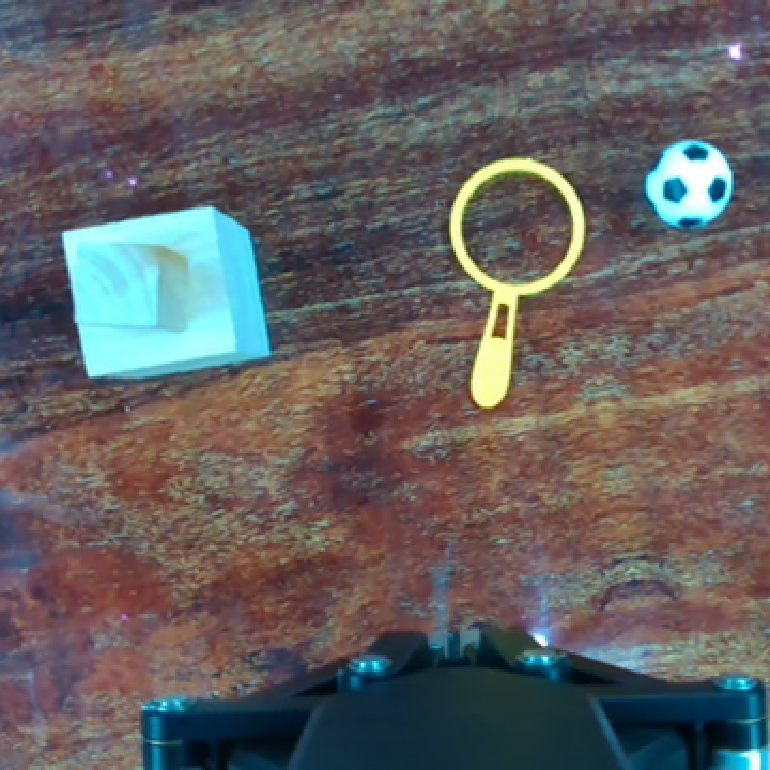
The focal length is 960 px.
the ball physical width (centimeters) = 3.5
depth of the ball (centimeters) = 38.7
direct distance the ball seen at column 689, row 182–the pale wooden block seen at column 165, row 294 (centimeters) = 20.7
